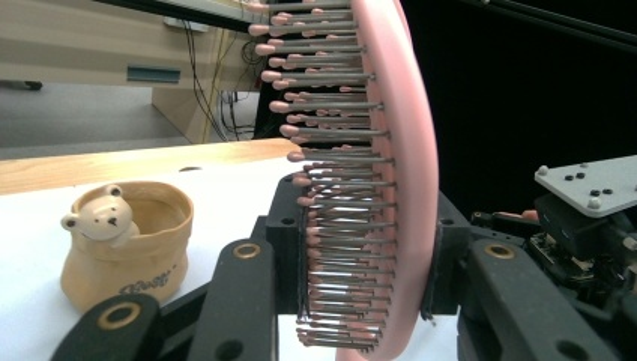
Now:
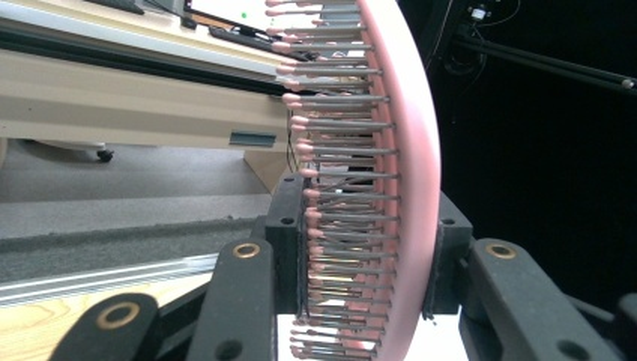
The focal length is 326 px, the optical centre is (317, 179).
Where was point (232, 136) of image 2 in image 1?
[129, 70]
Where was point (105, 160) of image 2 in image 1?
out of view
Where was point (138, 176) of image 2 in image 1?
[23, 124]
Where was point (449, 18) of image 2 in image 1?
out of view
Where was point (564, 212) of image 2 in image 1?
[443, 122]
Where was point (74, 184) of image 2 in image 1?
out of view
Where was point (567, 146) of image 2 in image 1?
[444, 62]
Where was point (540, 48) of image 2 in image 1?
out of view
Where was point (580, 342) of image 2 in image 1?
on the gripper
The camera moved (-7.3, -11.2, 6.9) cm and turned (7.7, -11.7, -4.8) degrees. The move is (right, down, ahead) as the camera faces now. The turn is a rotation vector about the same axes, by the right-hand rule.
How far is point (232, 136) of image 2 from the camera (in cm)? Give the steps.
Same point in image 1: (129, 70)
Lens distortion: small
Corrected for the turn = (129, 70) rotated by (-7.7, 11.7, 4.8) degrees = (221, 113)
Disparity in y = 113 - 136 = -23 px
Pixels from centre = 113 - 179 = -66 px
Depth = (focal length · move down - pixels from centre · move ahead) / disparity = (326 · (-11.2) - (-66) · 6.9) / (-23) = (-3651.2 - (-455.4)) / (-23) = -3195.8 / (-23) = 138.9 cm
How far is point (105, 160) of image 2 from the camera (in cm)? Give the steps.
Same point in image 1: out of view, so can't triangulate
Depth ≈ 158.0 cm
